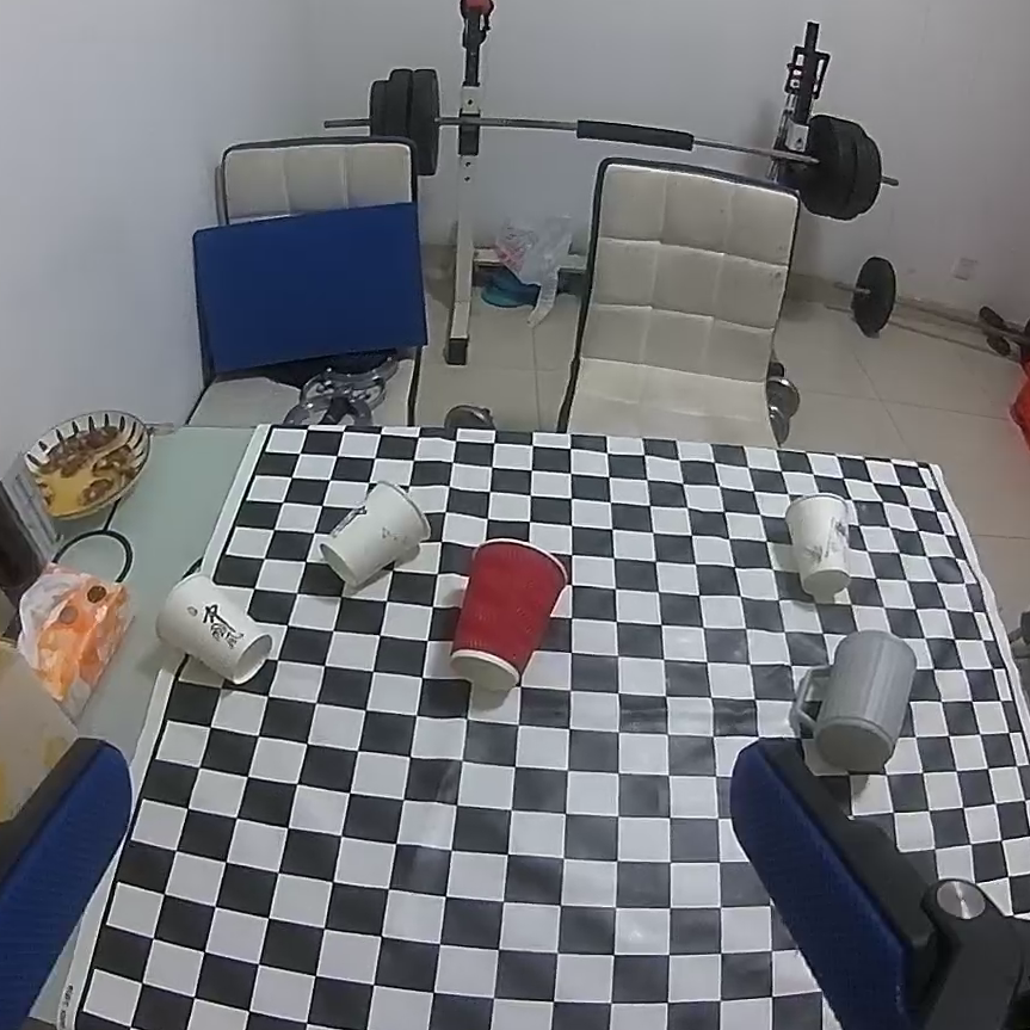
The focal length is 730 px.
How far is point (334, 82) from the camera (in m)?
2.00
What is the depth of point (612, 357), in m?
1.43
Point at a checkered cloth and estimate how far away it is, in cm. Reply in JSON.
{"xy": [377, 889], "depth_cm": 51.3}
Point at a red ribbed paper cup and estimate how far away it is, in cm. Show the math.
Pixel: (517, 583)
Edges: (471, 681), (531, 546)
Apparent span = sqrt((531 - 471)**2 + (681 - 546)**2) = 148 px
Real span ~ 12.7 cm
Distance = focal length * real span / apparent span = 730 * 12.7 / 148 = 62.6 cm
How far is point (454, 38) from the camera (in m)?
1.89
